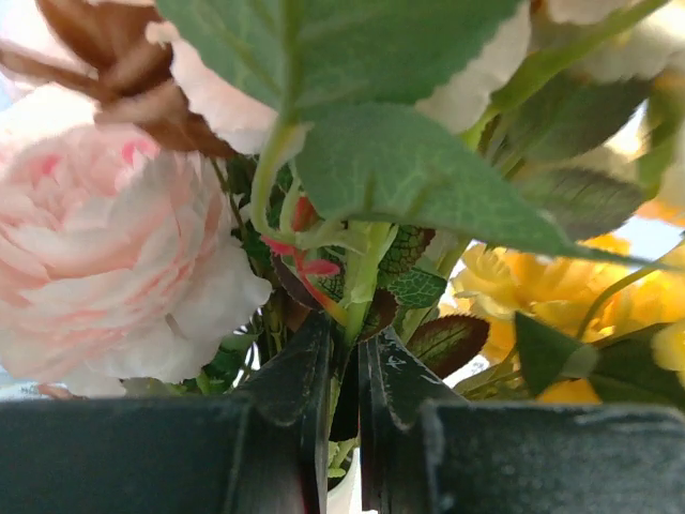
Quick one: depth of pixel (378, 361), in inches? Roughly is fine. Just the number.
4
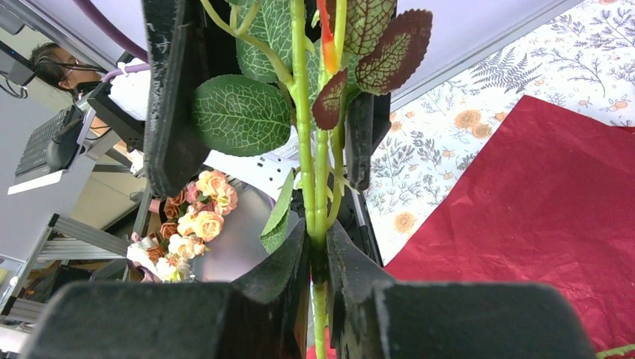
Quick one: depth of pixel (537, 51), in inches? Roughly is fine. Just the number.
22
